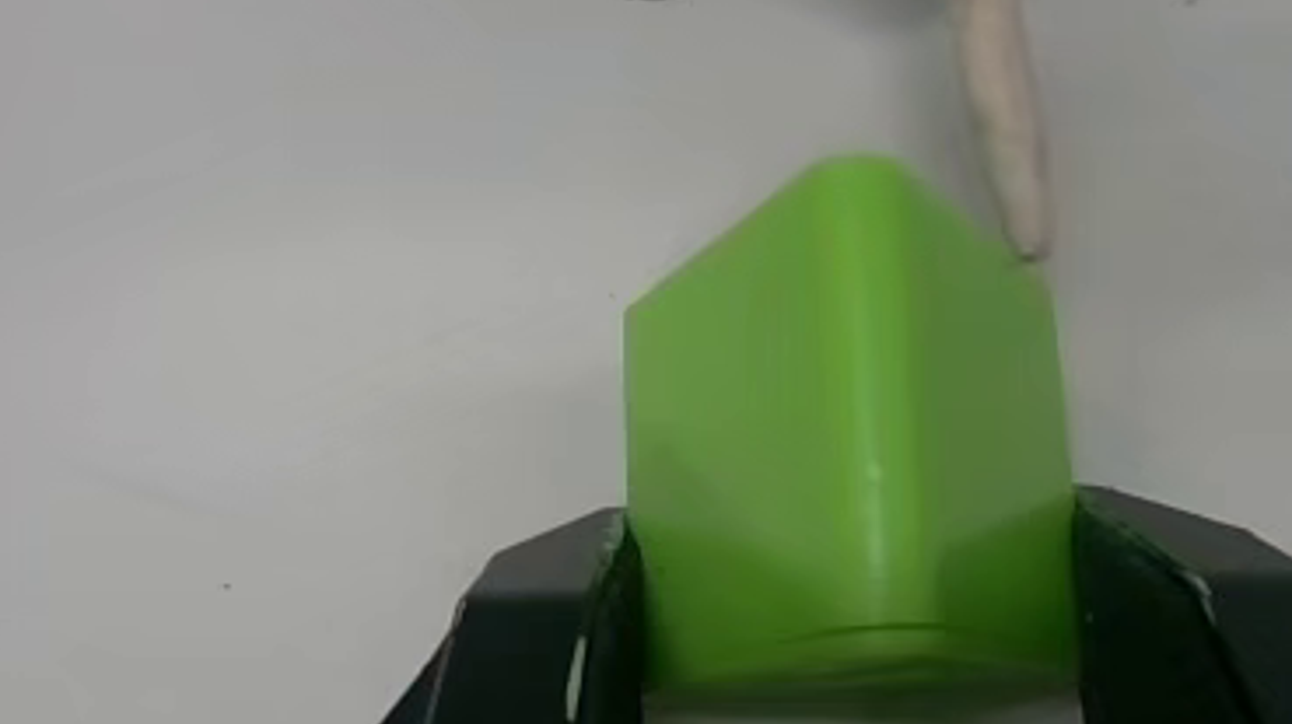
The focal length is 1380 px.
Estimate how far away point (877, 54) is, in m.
0.124
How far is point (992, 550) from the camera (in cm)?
8.5
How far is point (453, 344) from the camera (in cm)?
11.6
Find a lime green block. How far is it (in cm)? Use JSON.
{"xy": [849, 466], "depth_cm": 8.1}
